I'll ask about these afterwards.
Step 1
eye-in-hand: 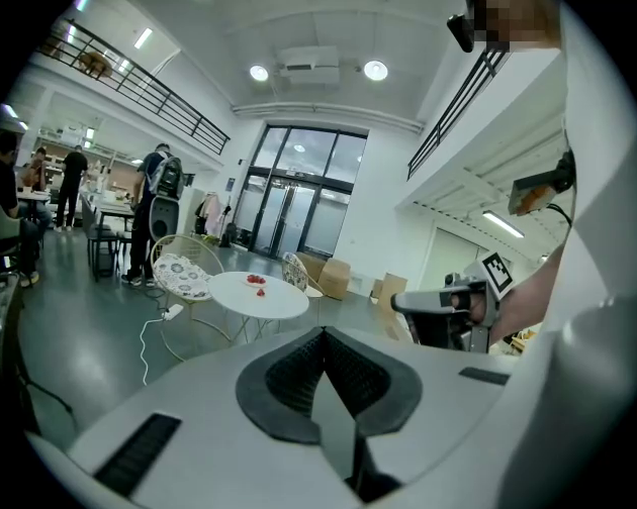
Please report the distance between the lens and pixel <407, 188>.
2.89 m
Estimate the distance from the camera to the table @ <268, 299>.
0.66 m
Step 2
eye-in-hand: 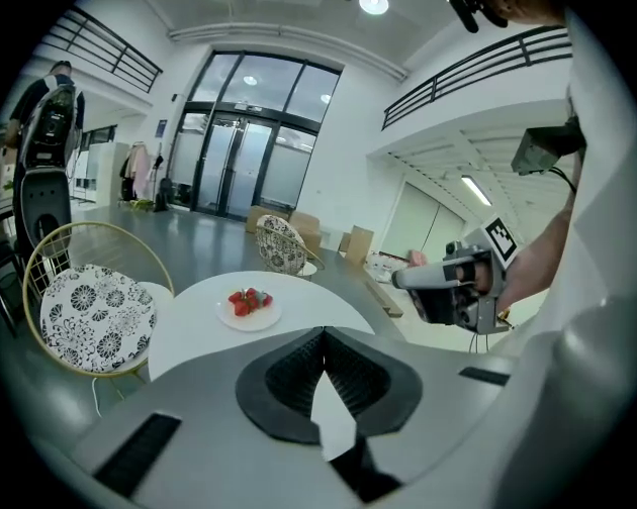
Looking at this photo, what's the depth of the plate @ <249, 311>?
0.31 m
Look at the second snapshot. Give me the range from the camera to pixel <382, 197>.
3.52 m
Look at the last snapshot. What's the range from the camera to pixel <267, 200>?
3.40 m
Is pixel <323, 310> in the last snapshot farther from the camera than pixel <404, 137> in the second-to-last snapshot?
no
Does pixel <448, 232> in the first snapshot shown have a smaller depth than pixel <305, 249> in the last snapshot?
no
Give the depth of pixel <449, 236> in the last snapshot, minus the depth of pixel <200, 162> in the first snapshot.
0.72 m
